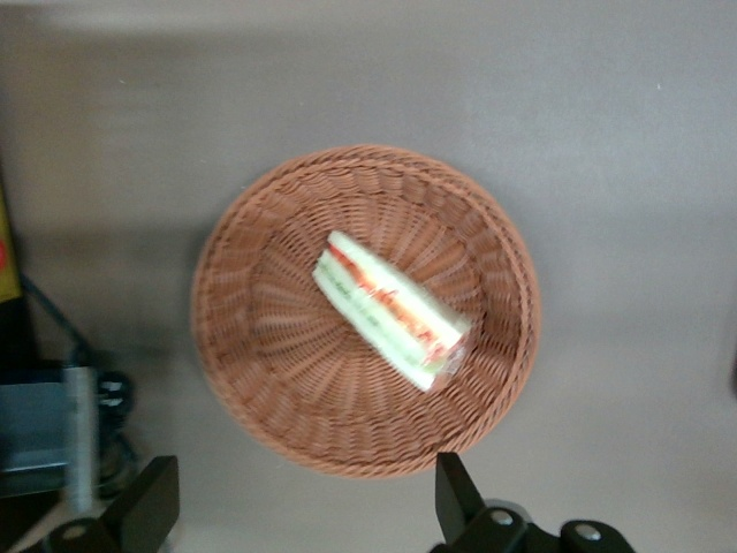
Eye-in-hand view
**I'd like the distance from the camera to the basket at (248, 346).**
Approx. 0.418 meters

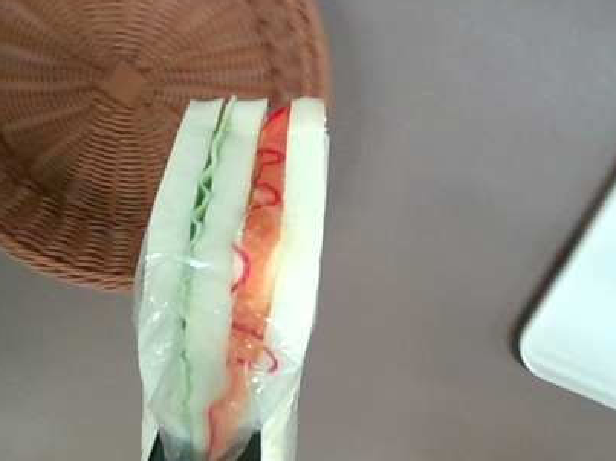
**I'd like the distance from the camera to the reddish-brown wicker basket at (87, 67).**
Approx. 0.423 meters

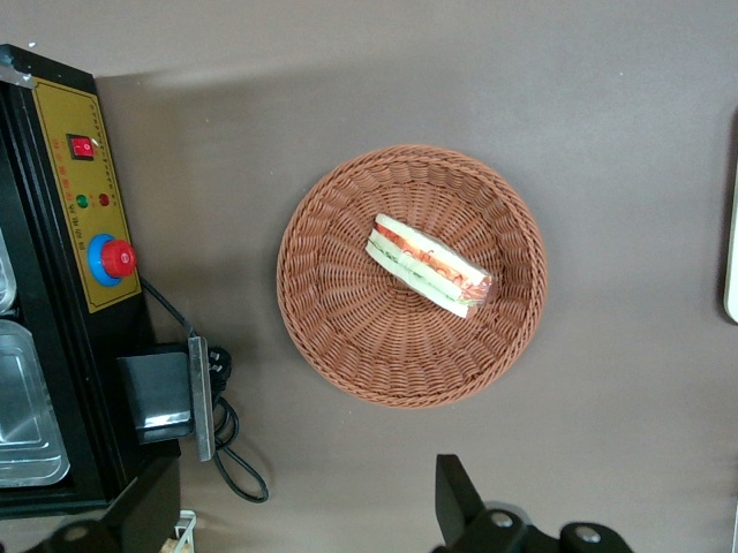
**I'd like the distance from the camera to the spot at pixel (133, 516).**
Approx. 0.111 meters

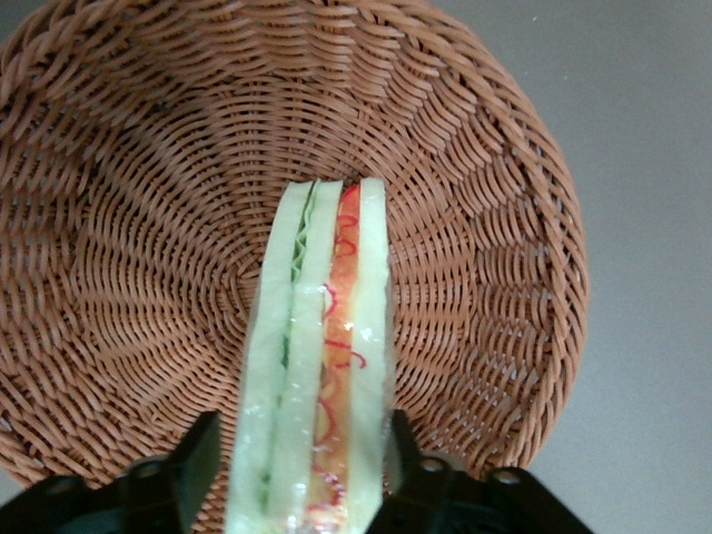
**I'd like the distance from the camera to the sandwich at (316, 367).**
Approx. 0.149 meters

